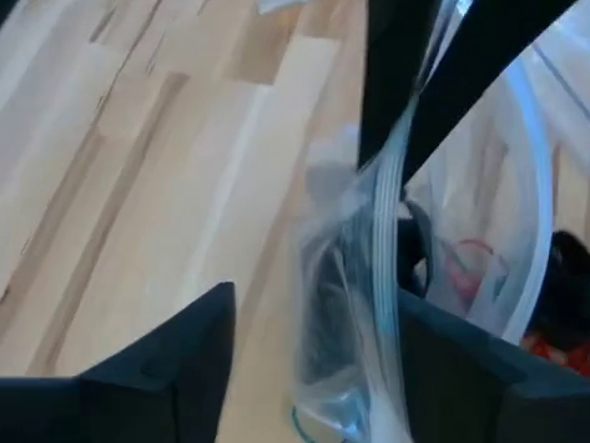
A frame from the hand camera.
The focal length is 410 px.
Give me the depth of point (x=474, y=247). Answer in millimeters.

257 millimeters

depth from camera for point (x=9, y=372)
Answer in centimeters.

24.6 centimeters

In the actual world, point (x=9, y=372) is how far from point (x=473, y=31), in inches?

12.1 inches

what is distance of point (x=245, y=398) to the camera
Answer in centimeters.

23.5 centimeters

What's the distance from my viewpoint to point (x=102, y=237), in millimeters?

275 millimeters

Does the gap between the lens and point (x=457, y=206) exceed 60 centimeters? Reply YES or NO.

NO

